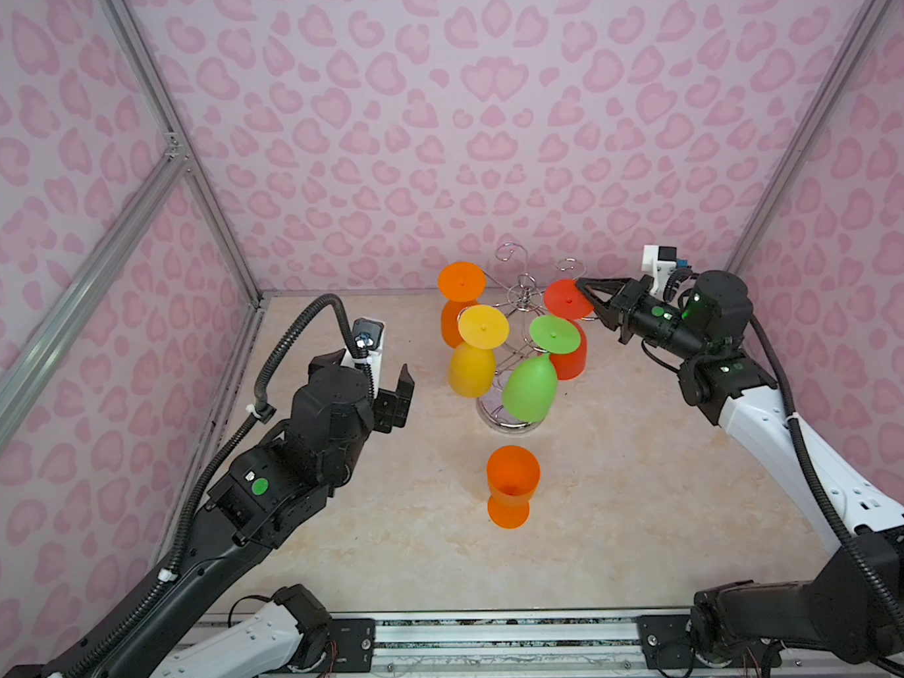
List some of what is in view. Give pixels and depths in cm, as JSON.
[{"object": "orange plastic wine glass", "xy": [513, 477], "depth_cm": 75.7}]
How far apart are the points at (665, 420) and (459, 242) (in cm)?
59.4
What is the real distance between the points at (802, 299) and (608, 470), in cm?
53.6
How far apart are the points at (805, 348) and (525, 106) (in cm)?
73.6
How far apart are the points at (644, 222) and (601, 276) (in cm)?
17.7
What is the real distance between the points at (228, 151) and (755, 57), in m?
0.988
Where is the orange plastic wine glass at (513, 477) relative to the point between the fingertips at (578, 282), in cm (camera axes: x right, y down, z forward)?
-9.4, 29.7, 2.2
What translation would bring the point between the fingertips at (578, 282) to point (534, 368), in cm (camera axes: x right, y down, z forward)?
-6.5, 12.8, 0.9
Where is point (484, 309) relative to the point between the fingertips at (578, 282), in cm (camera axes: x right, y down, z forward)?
-14.1, 4.1, -0.6
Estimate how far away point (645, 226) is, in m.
1.130
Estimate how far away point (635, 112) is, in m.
0.937
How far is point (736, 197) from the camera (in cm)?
107.5
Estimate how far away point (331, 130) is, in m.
0.948
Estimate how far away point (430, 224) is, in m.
1.111
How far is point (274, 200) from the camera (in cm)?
106.0
